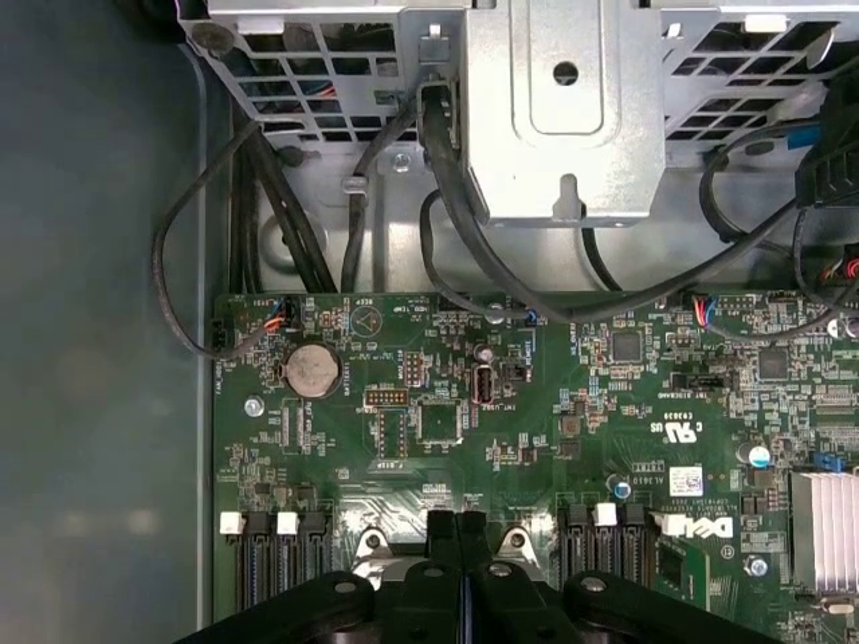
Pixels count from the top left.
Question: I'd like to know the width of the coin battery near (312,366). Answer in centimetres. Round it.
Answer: 2

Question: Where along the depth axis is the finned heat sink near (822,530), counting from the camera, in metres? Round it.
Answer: 0.20

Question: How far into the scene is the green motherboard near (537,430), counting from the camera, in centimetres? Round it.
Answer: 21

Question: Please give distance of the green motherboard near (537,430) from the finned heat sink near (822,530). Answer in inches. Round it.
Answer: 4

